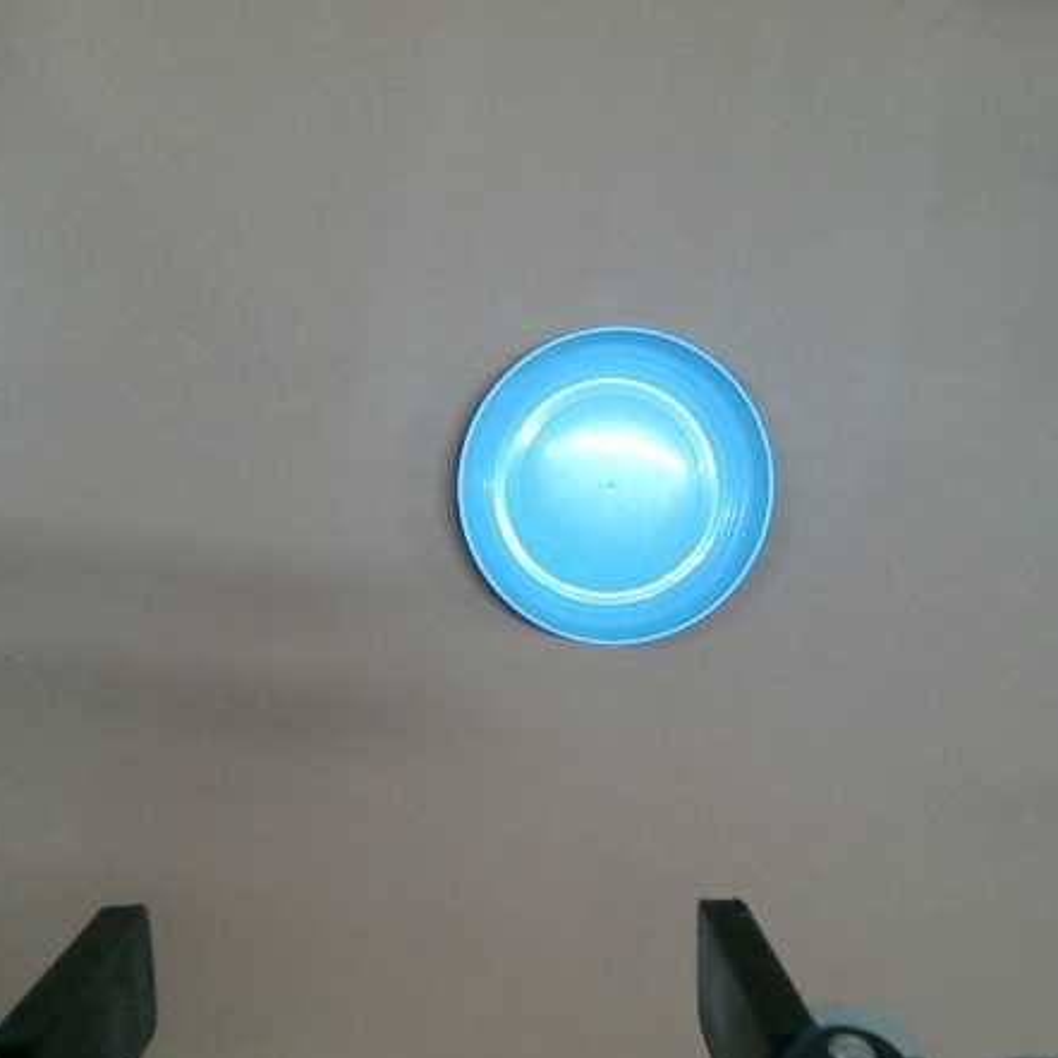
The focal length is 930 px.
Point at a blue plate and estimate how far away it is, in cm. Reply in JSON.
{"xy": [613, 477], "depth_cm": 59.2}
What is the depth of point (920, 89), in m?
0.580
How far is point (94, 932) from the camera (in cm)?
13.8
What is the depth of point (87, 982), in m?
0.124
